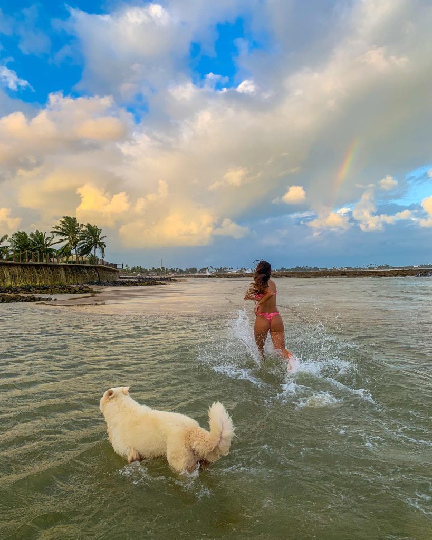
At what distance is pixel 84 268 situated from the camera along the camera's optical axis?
216 ft

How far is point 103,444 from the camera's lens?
4.10 m

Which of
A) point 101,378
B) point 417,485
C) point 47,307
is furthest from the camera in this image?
point 47,307

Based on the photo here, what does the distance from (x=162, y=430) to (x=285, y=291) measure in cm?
3633

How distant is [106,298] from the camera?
31000 millimetres

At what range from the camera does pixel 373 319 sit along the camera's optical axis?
14844 mm

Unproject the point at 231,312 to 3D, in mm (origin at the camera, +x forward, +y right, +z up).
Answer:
(18484, 917, -2459)

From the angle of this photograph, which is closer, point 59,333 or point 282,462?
point 282,462

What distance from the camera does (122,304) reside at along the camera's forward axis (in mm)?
23578

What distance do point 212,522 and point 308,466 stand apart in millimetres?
1315

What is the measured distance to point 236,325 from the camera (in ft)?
43.9

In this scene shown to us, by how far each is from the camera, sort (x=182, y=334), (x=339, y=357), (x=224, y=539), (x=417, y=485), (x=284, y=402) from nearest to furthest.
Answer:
1. (x=224, y=539)
2. (x=417, y=485)
3. (x=284, y=402)
4. (x=339, y=357)
5. (x=182, y=334)

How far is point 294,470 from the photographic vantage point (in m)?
3.48

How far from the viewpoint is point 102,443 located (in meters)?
4.12

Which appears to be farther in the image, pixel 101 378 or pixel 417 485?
pixel 101 378

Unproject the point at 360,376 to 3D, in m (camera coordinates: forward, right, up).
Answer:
(6.78, 3.07, -2.26)

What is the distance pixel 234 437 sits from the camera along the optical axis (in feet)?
14.0

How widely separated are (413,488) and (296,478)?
1149 mm

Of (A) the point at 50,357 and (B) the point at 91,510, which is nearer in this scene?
(B) the point at 91,510

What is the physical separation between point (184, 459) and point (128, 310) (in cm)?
1670

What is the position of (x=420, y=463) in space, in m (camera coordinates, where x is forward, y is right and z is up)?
(3.61, 2.31, -2.19)

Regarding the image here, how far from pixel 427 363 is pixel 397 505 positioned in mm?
5780

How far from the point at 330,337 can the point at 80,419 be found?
8492mm
